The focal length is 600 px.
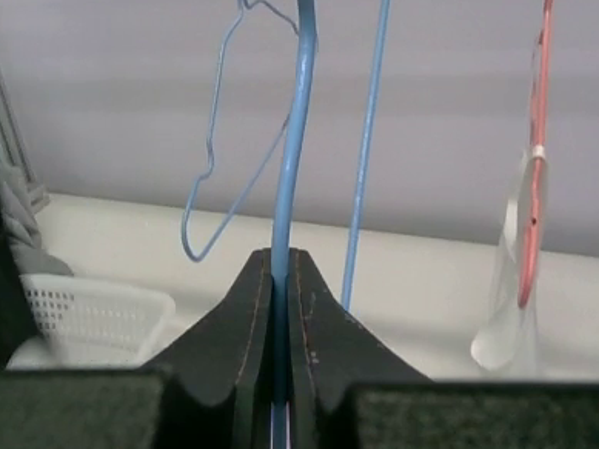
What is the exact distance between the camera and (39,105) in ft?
3.537

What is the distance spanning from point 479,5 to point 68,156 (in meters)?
0.771

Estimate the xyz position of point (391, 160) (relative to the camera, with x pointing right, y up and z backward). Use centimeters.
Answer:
(13.9, 9.7, -90.9)

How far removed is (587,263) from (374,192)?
0.317 m

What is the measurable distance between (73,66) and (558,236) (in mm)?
828

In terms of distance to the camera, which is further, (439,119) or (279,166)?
(279,166)

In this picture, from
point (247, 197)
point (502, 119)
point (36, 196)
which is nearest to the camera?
point (502, 119)

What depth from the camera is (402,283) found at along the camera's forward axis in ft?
2.741

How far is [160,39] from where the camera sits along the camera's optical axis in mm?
927

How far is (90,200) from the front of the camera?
3.690 ft

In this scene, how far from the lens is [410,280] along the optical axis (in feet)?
2.759

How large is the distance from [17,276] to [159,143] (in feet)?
2.742

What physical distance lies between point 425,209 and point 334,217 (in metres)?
0.150

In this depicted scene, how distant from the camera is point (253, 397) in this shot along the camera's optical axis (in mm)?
70

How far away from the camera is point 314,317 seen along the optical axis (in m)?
0.101

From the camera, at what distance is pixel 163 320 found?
638 mm

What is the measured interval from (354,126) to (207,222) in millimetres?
304

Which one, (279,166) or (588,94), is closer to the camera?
(588,94)

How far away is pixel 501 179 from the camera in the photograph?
0.868 meters

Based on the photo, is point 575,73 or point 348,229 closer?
point 575,73

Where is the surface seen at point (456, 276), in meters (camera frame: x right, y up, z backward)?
(0.217, -0.071, -0.840)

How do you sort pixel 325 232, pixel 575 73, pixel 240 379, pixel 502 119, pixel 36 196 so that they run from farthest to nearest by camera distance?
pixel 36 196
pixel 325 232
pixel 502 119
pixel 575 73
pixel 240 379

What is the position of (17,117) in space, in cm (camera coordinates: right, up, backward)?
(-53.1, 20.2, -110.6)
